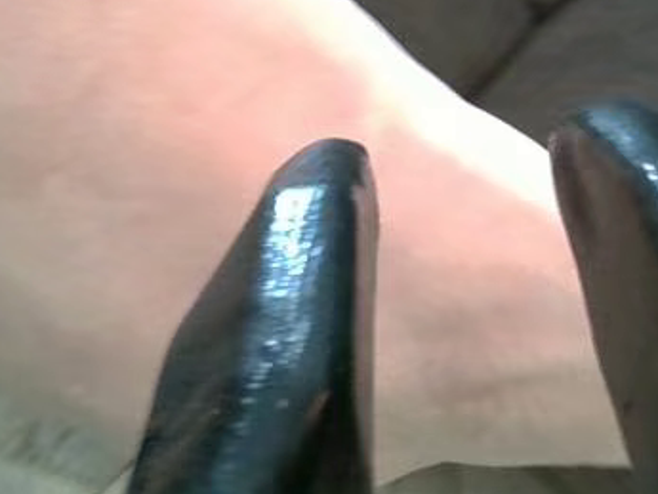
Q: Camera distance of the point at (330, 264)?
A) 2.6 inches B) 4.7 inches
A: A) 2.6 inches
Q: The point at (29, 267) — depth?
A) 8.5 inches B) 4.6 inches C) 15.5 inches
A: A) 8.5 inches
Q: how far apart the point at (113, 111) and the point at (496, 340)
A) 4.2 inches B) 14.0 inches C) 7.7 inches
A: A) 4.2 inches
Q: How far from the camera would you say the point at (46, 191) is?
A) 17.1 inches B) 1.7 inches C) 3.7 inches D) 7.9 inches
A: D) 7.9 inches
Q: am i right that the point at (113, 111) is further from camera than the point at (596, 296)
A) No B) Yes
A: B) Yes
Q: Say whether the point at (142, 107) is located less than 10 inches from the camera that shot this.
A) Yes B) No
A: A) Yes
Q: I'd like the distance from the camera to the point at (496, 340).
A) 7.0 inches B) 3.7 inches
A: A) 7.0 inches
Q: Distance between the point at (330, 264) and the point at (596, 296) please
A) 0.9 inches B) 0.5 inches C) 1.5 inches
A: C) 1.5 inches
